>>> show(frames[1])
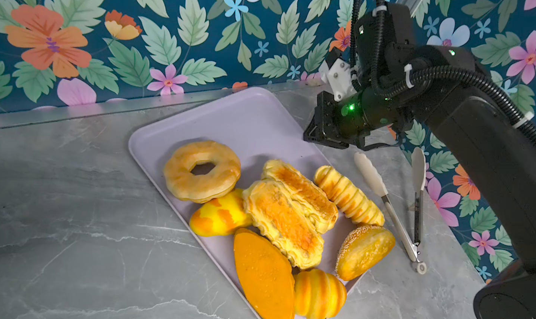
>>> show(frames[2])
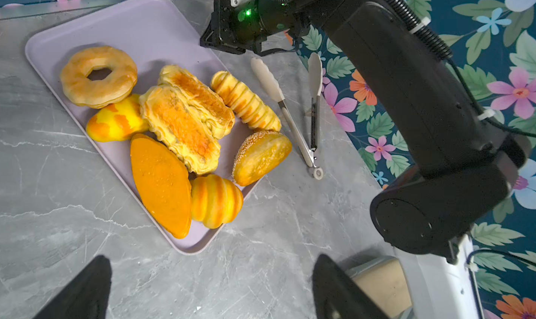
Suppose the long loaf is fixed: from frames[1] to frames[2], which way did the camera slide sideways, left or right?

Right

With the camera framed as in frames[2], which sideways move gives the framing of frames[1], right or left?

Left

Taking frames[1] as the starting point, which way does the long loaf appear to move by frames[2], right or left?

Left

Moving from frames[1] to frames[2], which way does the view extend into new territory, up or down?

Down

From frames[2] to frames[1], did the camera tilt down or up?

Up

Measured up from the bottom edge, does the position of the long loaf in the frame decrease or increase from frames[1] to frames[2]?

Increase

